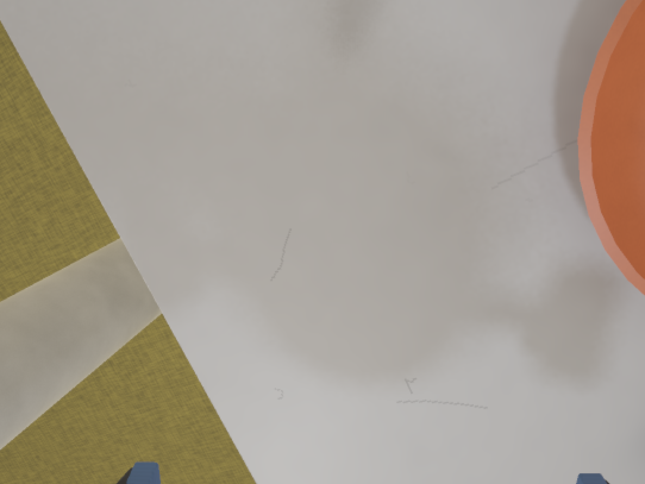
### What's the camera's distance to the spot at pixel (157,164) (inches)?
7.8 inches

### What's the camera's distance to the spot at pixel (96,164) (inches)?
8.1 inches

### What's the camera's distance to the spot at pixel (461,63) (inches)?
6.5 inches

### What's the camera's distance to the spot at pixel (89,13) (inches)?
7.4 inches

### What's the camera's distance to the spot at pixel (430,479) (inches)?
8.4 inches

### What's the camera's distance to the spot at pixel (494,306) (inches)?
7.3 inches

